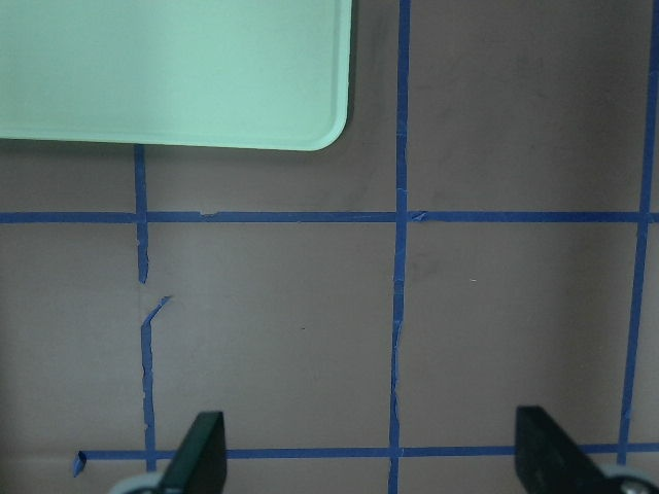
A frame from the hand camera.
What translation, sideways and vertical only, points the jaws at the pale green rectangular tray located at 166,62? 16.3 centimetres left and 19.6 centimetres up, then it's aligned.
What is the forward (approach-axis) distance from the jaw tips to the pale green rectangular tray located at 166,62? About 28.8 centimetres, forward only.
